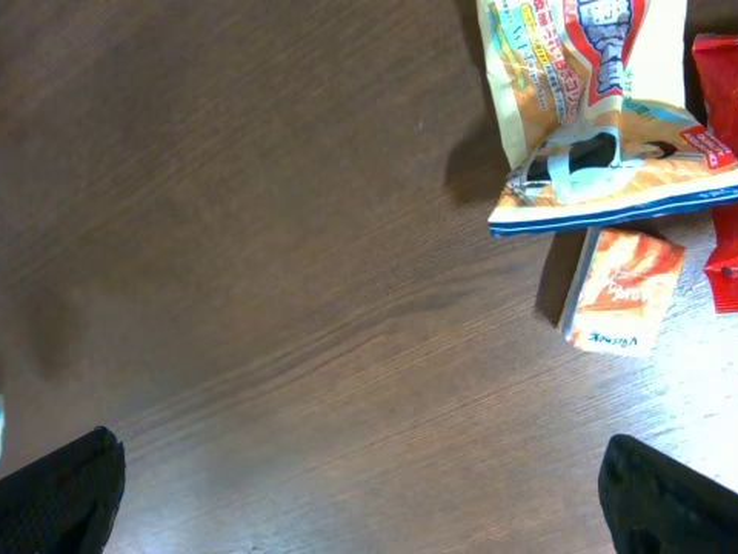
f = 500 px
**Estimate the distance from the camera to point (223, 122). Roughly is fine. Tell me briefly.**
34 centimeters or so.

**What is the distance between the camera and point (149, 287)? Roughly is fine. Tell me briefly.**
Roughly 38 centimeters.

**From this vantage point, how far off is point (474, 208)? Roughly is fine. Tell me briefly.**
Around 33 centimeters.

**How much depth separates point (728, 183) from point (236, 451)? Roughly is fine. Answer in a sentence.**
It's 14 centimeters farther away.

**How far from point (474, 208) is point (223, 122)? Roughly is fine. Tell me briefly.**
Looks like 18 centimeters.

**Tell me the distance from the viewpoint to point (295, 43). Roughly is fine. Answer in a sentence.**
It's about 33 centimeters away.

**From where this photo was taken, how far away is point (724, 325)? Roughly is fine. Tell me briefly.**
Approximately 33 centimeters.

